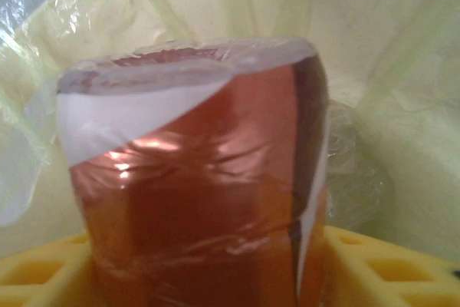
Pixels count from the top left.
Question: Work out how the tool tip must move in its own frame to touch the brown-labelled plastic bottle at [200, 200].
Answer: You'd move 0.4 cm left, 3.2 cm up and 2.0 cm back.

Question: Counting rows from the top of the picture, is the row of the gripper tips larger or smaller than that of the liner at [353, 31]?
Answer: The row number is larger for the gripper tips.

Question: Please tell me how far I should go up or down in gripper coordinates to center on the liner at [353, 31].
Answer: The up/down move of the end effector in its own frame that lines it up with the liner at [353, 31] is 4.8 cm up.

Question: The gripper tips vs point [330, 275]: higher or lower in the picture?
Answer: In the picture, the gripper tips appear higher than point [330, 275].

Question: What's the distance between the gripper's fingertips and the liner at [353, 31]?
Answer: roughly 13.6 cm

